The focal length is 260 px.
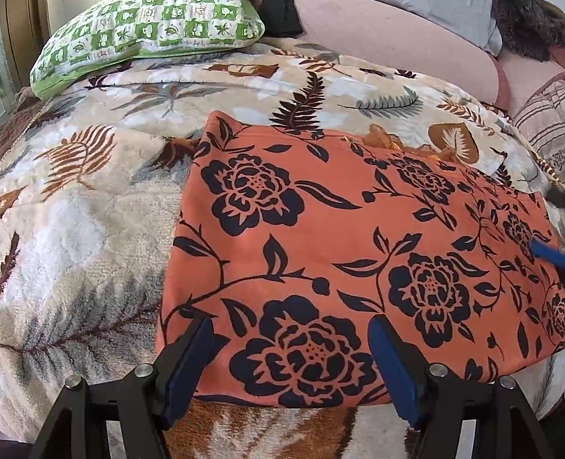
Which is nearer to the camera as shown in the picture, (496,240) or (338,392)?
(338,392)

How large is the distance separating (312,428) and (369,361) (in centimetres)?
5.6

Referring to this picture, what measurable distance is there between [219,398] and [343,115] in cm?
36.7

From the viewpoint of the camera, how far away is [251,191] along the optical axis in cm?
18.8

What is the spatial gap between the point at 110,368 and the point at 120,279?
6.3 cm

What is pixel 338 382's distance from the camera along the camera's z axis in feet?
0.39

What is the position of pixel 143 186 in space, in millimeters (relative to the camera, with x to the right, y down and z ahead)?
(-127, -41, 214)

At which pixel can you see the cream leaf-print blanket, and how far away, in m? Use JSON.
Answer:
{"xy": [77, 221], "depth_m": 0.171}

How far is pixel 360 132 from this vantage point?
1.068 ft

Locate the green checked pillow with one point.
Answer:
(149, 21)

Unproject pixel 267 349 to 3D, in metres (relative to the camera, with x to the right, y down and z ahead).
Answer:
(-0.008, 0.063, 0.127)

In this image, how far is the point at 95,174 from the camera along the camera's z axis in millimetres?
214

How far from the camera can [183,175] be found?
0.757 feet

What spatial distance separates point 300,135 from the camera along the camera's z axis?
0.806ft

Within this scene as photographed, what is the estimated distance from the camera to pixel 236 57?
448 millimetres

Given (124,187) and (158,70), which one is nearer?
(124,187)

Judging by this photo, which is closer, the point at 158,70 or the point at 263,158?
the point at 263,158

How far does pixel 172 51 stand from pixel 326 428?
1.933 feet

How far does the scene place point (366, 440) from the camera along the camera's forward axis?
0.12 m
